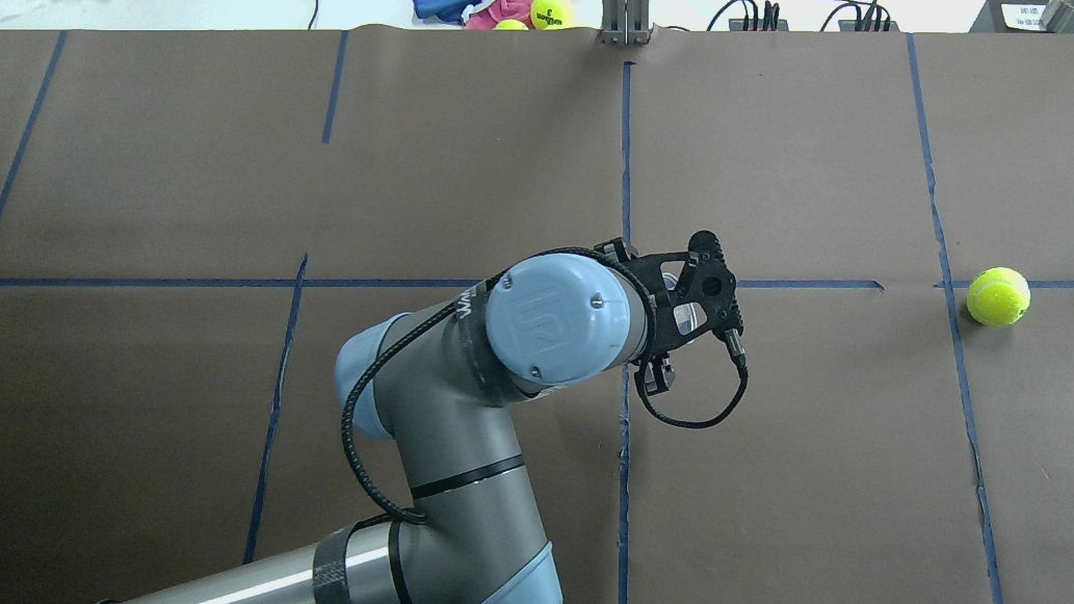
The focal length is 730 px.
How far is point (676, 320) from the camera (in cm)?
55.3
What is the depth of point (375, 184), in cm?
94.2
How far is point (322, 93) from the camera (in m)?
0.992
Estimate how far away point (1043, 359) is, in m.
0.862
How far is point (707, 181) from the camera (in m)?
0.952
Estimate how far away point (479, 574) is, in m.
0.447
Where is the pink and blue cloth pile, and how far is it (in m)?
(469, 12), 1.157 m
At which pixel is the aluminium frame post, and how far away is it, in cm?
(625, 20), 99.1 cm
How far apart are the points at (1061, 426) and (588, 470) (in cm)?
54.4
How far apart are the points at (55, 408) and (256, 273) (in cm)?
26.2
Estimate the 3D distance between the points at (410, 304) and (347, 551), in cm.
48.4
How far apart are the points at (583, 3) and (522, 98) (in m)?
0.312
